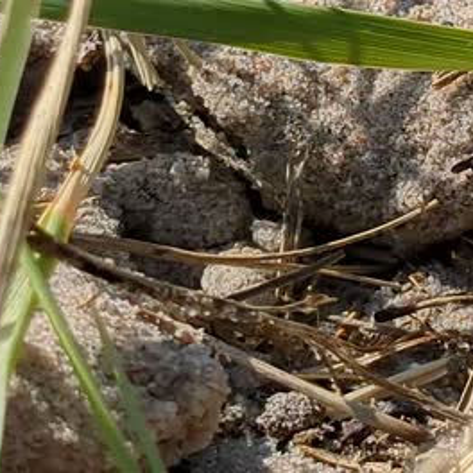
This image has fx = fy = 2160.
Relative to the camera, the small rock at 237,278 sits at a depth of 29 centimetres.
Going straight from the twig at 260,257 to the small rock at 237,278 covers 1 centimetre.
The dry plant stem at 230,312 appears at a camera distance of 26 centimetres.
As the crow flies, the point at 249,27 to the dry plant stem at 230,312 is 4 centimetres.
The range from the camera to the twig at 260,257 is 28 centimetres.
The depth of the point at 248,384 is 28 centimetres.
